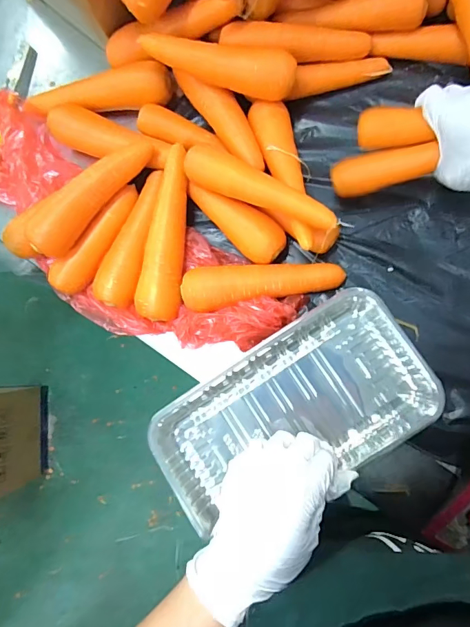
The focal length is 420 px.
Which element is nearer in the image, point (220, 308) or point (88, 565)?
point (220, 308)

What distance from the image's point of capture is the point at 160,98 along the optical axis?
0.506m

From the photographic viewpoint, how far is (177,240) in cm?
47.8

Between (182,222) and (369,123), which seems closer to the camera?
(369,123)

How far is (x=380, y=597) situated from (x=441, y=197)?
15.88 inches

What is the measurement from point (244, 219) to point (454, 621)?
0.369 m

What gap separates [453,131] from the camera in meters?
0.372

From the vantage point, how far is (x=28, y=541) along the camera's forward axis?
1.332 meters

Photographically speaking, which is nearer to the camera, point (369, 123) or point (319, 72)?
point (369, 123)

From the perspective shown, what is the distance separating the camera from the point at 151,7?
433 millimetres

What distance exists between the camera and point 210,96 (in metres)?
0.464

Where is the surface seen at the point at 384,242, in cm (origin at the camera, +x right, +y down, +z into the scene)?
(17.1, -8.1, 47.9)

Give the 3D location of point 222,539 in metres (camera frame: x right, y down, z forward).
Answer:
(-0.010, 0.173, 0.319)

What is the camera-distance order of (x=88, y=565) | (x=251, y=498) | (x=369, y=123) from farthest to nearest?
(x=88, y=565) → (x=369, y=123) → (x=251, y=498)

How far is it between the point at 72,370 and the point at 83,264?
0.958m

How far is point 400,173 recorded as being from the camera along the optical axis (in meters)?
0.421

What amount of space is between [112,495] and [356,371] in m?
1.181

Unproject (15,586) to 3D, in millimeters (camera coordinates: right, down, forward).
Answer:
(-702, 874, 1336)

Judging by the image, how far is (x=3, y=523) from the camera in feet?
4.318

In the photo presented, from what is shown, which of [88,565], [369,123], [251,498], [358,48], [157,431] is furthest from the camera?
[88,565]

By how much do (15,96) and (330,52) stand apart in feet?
1.282

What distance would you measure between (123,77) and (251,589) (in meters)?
0.536

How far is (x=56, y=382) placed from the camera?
1.352 m
